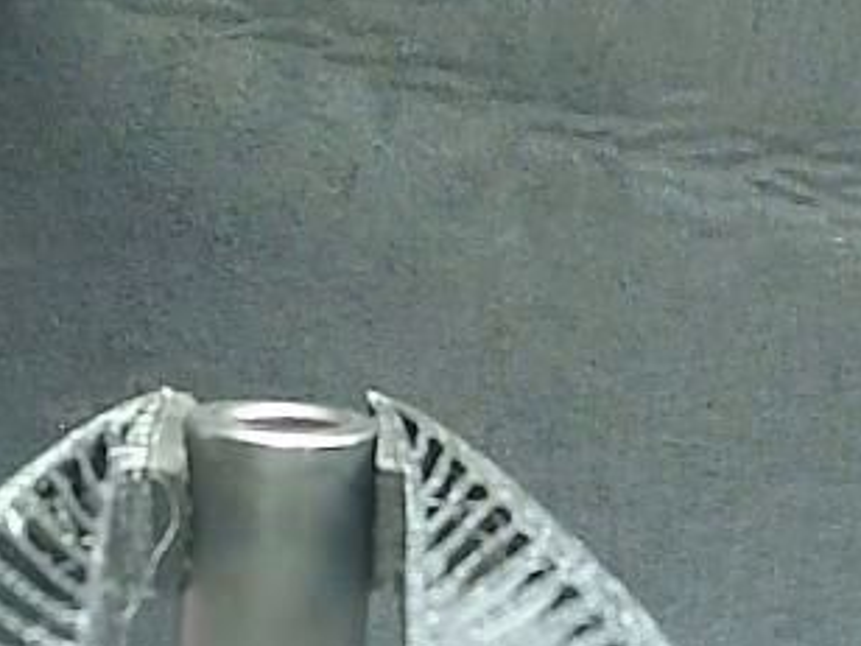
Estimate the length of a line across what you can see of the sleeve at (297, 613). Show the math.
Physical size ≈ 2.0 cm
Opposite edges: (183, 609), (367, 617)
Size in pixels = √((367 − 183)² + (617 − 609)²) = 184 px
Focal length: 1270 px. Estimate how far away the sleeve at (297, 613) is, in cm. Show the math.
Depth = focal length × physical size ÷ size in pixels = 1270 × 2.0 ÷ 184 = 13.8 cm
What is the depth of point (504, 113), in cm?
33.7
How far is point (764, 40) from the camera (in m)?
0.353
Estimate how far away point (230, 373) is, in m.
0.314
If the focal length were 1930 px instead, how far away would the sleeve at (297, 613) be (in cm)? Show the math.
Depth = focal length × physical size ÷ size in pixels = 1930 × 2.0 ÷ 184 = 21.0 cm
